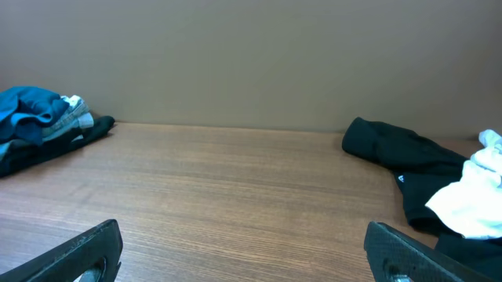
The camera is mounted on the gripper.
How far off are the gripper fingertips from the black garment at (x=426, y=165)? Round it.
41cm
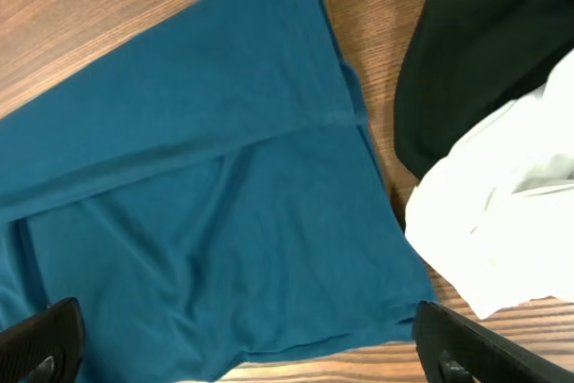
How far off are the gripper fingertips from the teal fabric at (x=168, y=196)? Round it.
28cm
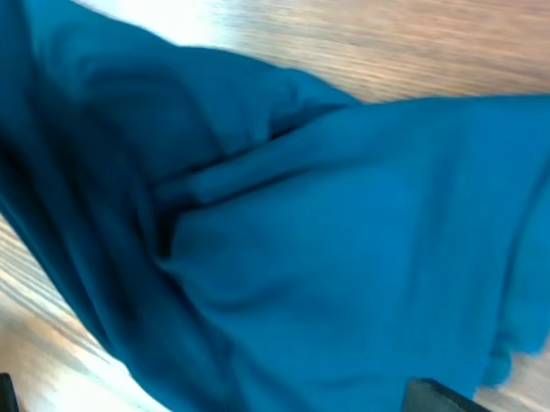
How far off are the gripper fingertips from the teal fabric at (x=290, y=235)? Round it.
20cm
